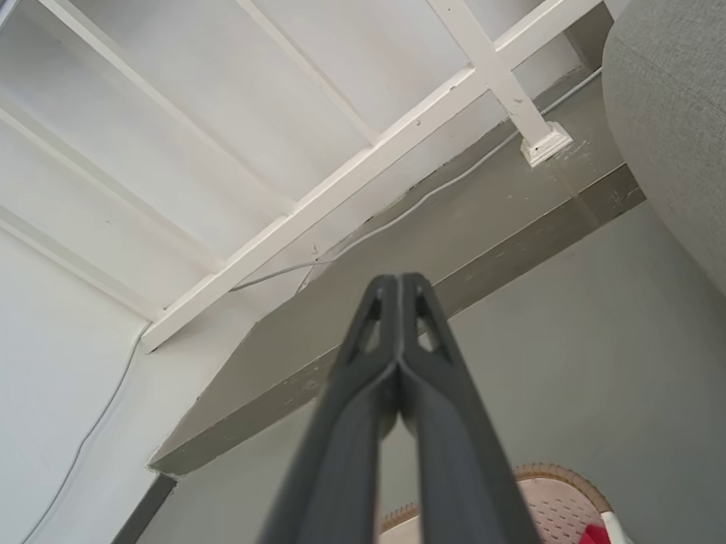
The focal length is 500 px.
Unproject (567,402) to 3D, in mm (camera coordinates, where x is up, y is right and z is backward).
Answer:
(-151, 237, -573)

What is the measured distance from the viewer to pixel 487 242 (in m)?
0.74

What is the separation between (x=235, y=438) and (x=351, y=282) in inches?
15.49

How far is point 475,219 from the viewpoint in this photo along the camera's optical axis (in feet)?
2.60

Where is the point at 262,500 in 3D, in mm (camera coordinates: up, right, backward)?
(-388, -168, -866)

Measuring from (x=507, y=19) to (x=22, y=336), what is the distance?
106.3 cm

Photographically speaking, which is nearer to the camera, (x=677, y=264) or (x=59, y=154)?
(x=677, y=264)

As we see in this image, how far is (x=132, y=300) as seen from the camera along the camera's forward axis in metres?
0.98

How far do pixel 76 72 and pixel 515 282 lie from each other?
2.899 ft

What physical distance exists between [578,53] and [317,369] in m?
0.74

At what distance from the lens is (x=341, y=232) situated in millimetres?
1135

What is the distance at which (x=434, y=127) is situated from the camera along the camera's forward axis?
0.75 m

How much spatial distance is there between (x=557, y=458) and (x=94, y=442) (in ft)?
2.94

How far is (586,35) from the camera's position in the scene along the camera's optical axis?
81.1 centimetres

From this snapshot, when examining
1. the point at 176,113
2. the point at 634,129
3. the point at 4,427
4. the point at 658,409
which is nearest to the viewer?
the point at 634,129

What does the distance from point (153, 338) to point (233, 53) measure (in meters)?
0.58

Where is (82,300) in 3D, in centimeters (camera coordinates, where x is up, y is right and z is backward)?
(-5.5, -53.7, -97.7)

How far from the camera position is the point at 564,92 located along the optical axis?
0.85 metres

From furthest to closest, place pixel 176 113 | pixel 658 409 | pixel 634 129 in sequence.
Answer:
pixel 176 113 → pixel 658 409 → pixel 634 129

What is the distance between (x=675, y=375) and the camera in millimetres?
504

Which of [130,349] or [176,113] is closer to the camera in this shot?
[176,113]

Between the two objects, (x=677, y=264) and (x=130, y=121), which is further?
(x=130, y=121)

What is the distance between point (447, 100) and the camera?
72.3cm
